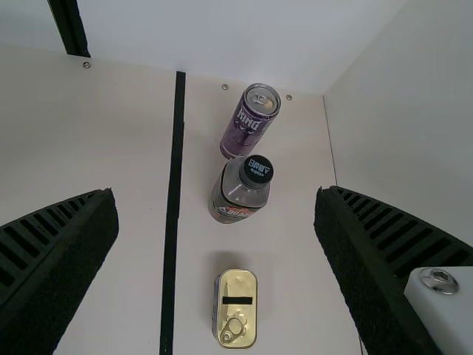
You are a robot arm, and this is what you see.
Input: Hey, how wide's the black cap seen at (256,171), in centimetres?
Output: 3.8 cm
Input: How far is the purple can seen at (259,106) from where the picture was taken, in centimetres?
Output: 40.0 cm
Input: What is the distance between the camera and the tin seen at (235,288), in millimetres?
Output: 406 mm
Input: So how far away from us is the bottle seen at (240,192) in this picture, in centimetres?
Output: 36.6 cm
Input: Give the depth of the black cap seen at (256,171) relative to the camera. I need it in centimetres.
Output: 34.7 cm
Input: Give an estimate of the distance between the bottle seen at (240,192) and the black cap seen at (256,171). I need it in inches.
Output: 1.5 in
